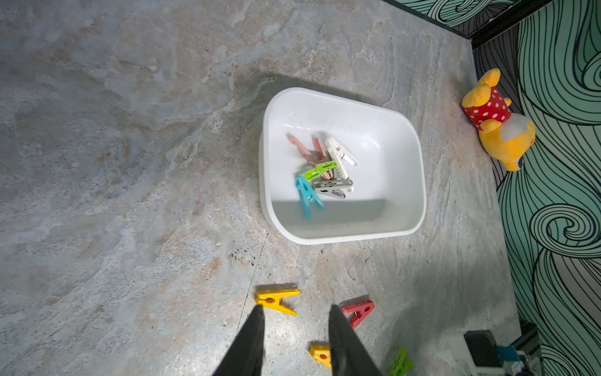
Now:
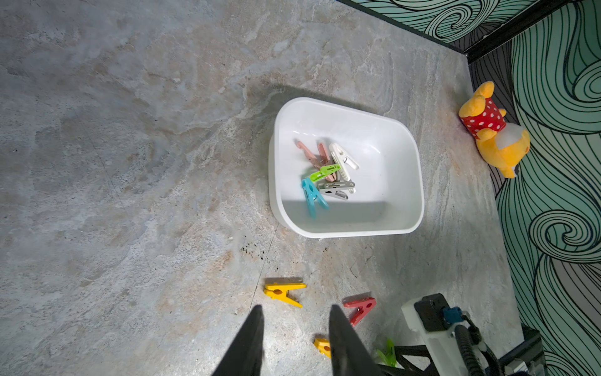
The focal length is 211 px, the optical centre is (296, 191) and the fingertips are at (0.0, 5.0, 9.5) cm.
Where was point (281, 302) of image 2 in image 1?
[273, 310]
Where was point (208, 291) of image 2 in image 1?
[193, 303]
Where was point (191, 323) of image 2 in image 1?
[175, 337]
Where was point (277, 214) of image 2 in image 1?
[268, 218]
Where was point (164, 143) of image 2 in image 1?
[140, 140]
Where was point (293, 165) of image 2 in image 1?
[286, 162]
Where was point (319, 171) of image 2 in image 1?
[314, 168]
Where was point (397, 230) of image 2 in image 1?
[397, 232]
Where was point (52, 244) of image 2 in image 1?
[11, 259]
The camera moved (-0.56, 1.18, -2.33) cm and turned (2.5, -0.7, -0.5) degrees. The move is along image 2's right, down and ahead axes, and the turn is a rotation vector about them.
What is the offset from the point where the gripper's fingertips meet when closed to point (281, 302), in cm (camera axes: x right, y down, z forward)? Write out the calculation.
Same point in image 1: (273, 310)
Lens distortion: small
Corrected for the turn = (273, 310) rotated by (-2.5, 0.7, 0.5) degrees = (274, 322)
Parallax in y = 322 - 302 = 20 px
Pixels from centre = 322 - 191 = 131 px
Depth = (focal length * move down - pixels from centre * move ahead) / parallax = (211 * 1.18 - 131 * (-2.33)) / 20 = (248.98 - (-305.23)) / 20 = 554.21 / 20 = 27.7 cm
Right of the camera: about -2.0 cm
Down from the camera: about 13.5 cm
From the fingertips = (right, down, depth) - fingertips = (-2.0, 13.5, 27.7) - (0.0, 5.0, 9.5) = (-2.0, 8.5, 18.2) cm
Between the fingers? no
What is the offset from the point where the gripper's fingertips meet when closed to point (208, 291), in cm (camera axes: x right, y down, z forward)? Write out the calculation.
Same point in image 1: (193, 303)
Lens distortion: small
Corrected for the turn = (193, 303) rotated by (-2.5, 0.7, 0.5) degrees = (193, 313)
Parallax in y = 313 - 291 = 22 px
Pixels from centre = 313 - 191 = 122 px
Depth = (focal length * move down - pixels from centre * move ahead) / parallax = (211 * 1.18 - 122 * (-2.33)) / 22 = (248.98 - (-284.26)) / 22 = 533.24 / 22 = 24.2 cm
Right of the camera: about -10.2 cm
Down from the camera: about 10.7 cm
From the fingertips = (right, down, depth) - fingertips = (-10.2, 10.7, 24.2) - (0.0, 5.0, 9.5) = (-10.2, 5.7, 14.7) cm
Between the fingers? no
